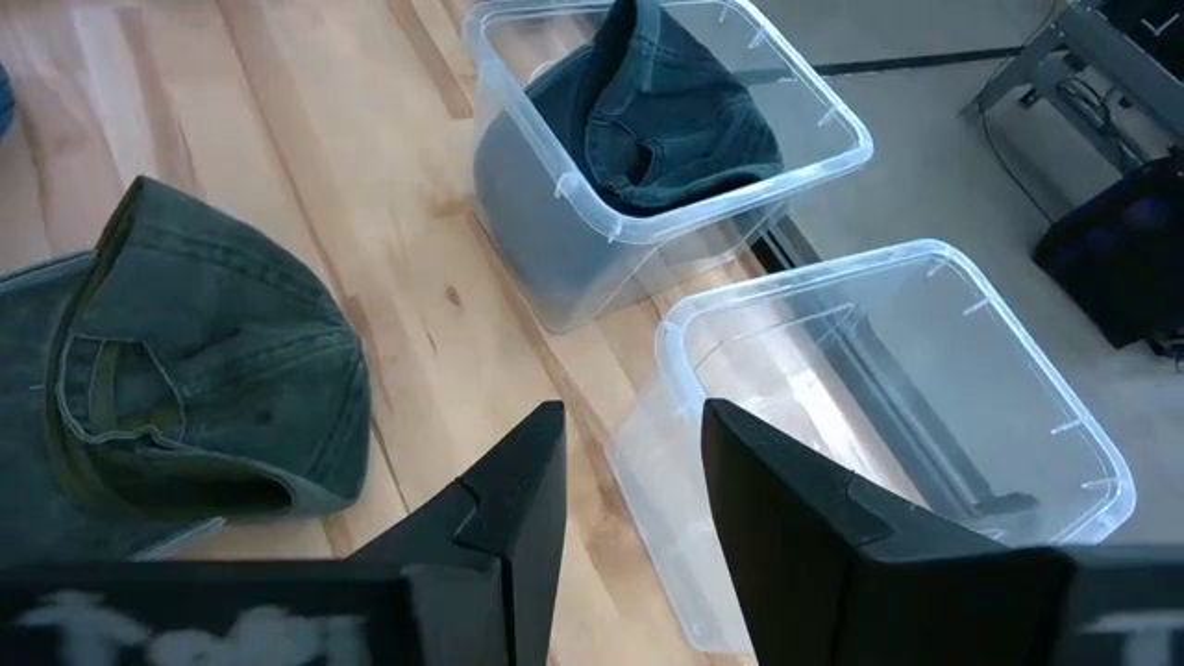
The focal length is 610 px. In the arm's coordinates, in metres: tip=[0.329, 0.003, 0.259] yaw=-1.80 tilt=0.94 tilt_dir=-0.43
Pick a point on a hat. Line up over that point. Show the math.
Hat: at (187, 391)
Where the gripper would land: (481, 618)
Error right in the image ≈ -0.173 m
Error up in the image ≈ 0.104 m
Image right, in the arm's axes = (cos(yaw), sin(yaw)) = (cos(-1.80), sin(-1.80)) = (-0.227, -0.974)
Image up, in the arm's axes = (-sin(yaw), cos(yaw)) = (0.974, -0.227)
Move = error right * image right + error up * image up = -0.173 * (-0.227, -0.974) + 0.104 * (0.974, -0.227) = (0.141, 0.145) m
New position = tip + move = (0.329, 0.003) + (0.141, 0.145) = (0.470, 0.148) m
Length of the move = sqrt(0.141^2 + 0.145^2) = 0.202 m
Lined up already (within 0.02 m)? 0.202 >= 0.02, so no
